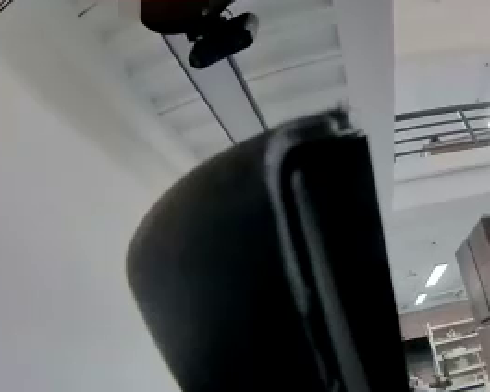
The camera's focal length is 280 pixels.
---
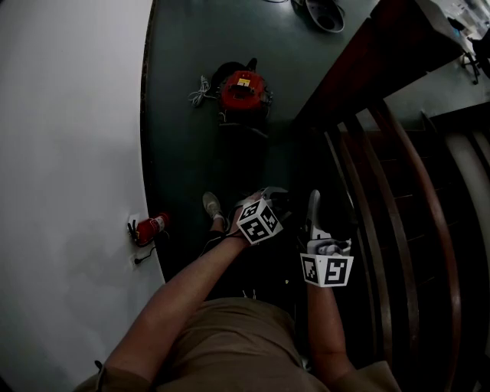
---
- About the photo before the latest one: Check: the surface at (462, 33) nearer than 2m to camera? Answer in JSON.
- {"estimate": false}
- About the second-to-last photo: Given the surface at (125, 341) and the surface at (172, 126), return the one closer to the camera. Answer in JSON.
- {"estimate": "surface at (125, 341)"}
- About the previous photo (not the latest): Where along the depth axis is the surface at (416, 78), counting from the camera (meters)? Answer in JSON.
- {"estimate_m": 3.47}
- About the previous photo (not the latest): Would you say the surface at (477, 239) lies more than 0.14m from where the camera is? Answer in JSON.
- {"estimate": true}
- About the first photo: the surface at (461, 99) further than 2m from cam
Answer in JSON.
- {"estimate": true}
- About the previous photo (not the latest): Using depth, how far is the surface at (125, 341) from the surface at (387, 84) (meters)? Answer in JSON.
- {"estimate_m": 1.74}
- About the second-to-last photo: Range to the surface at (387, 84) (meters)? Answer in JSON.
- {"estimate_m": 1.34}
